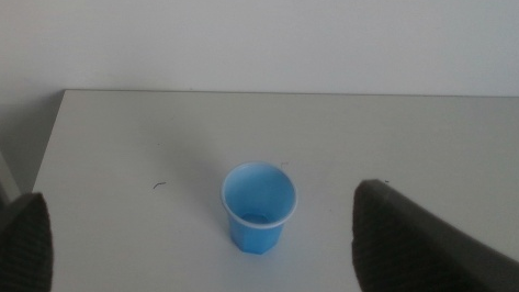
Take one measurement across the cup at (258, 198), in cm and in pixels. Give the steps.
Actual size ≈ 8.4 cm
Opposite edges: (250, 163), (271, 247)
Size in pixels = sqrt((271 - 250)^2 + (247 - 163)^2) = 87 px
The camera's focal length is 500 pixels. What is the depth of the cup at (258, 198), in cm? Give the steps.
Depth = focal length * actual size / size in pixels = 500 * 8.4 / 87 = 48.3 cm
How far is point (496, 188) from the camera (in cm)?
54.7
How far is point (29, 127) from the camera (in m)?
0.741
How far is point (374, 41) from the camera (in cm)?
59.0
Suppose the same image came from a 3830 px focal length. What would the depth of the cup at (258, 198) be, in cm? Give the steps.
Depth = focal length * actual size / size in pixels = 3830 * 8.4 / 87 = 369.8 cm
